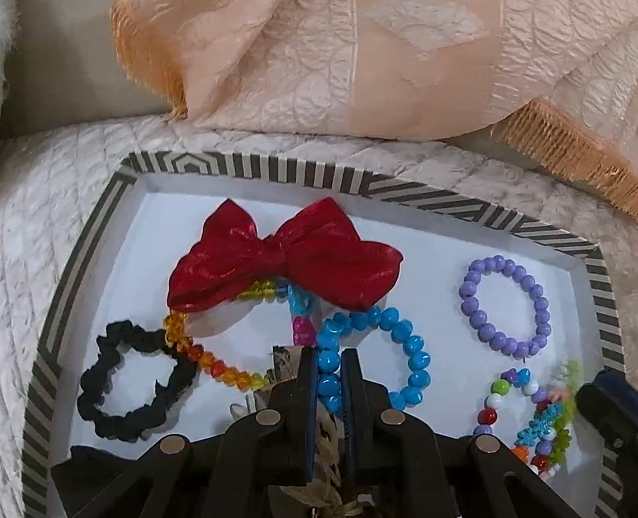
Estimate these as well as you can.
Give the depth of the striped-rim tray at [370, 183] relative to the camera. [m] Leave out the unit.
0.164
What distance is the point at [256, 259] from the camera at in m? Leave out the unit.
0.141
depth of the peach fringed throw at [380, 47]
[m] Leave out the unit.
0.172
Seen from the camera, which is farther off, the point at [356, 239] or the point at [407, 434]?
point at [356, 239]
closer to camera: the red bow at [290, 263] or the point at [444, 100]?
red bow at [290, 263]
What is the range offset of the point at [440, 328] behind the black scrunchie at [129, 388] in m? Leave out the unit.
0.029
